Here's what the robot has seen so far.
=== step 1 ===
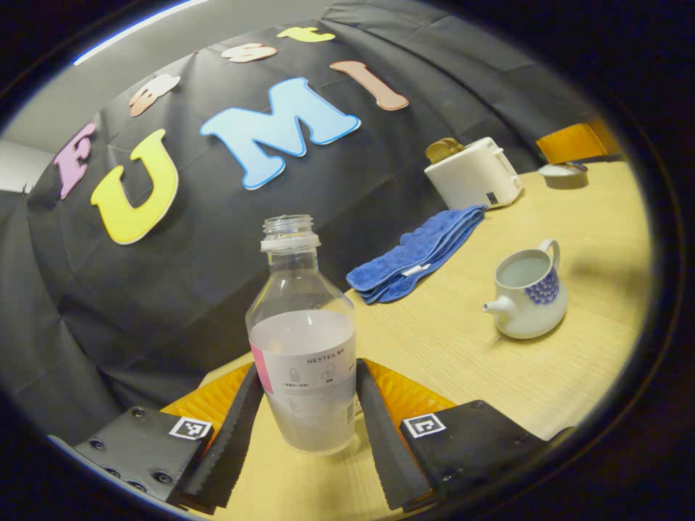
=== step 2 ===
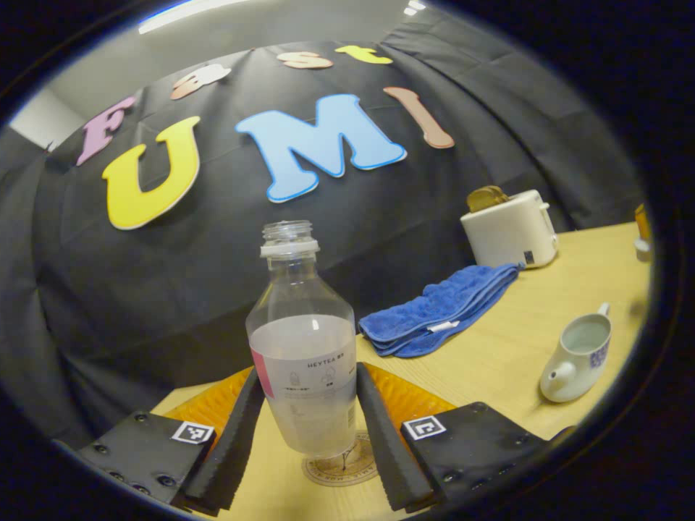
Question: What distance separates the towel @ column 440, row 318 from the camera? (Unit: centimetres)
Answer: 36.1 centimetres

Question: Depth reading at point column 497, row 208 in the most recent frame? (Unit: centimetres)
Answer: 40.8 centimetres

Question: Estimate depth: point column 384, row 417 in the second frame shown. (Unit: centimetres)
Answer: 7.4 centimetres

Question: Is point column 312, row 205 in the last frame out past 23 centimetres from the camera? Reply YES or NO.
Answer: YES

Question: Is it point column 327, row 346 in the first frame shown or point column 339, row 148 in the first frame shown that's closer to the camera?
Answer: point column 327, row 346 in the first frame shown

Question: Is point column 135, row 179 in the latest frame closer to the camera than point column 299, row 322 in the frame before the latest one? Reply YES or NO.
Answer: NO

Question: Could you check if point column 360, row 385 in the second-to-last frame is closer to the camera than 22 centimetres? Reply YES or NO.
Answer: YES

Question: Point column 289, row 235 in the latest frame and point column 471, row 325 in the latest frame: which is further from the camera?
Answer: point column 471, row 325 in the latest frame

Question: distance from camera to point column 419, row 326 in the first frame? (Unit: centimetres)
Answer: 30.7 centimetres

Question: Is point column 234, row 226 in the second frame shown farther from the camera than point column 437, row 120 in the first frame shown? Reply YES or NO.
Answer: NO

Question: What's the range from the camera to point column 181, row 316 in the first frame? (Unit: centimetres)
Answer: 46.2 centimetres

